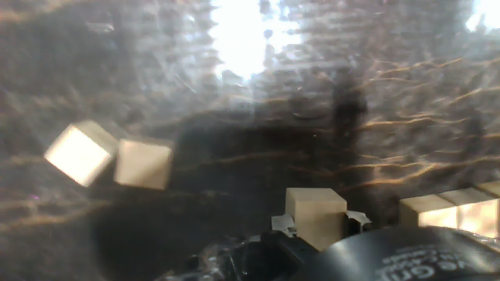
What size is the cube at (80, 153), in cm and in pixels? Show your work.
True size ≈ 3.7 cm
Edge pixels: (65, 173), (101, 128)
Size in the image = sqrt((101 - 65)^2 + (173 - 128)^2) = 58 px
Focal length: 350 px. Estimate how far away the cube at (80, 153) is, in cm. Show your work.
Distance from the camera = focal length * true size / size in the image = 350 * 3.7 / 58 = 22.3 cm
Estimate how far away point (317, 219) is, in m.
0.185
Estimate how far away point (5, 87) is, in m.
0.243
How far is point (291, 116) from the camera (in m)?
0.265
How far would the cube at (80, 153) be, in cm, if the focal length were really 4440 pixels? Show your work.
Distance from the camera = focal length * true size / size in the image = 4440 * 3.7 / 58 = 283.2 cm
